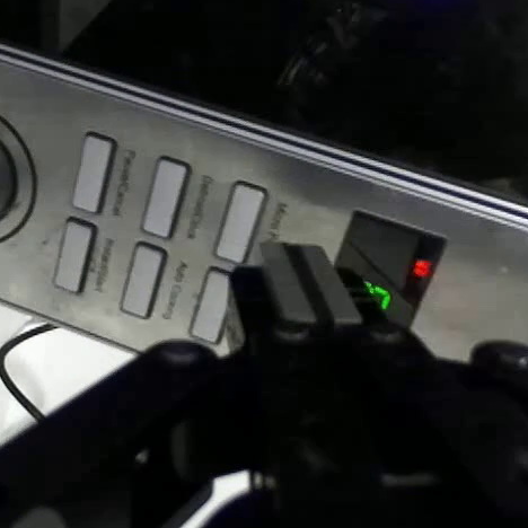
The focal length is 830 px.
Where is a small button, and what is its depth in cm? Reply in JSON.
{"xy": [95, 160], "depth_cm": 23.1}
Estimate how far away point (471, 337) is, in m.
0.21
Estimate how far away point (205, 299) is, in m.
0.23
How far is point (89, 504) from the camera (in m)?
0.10
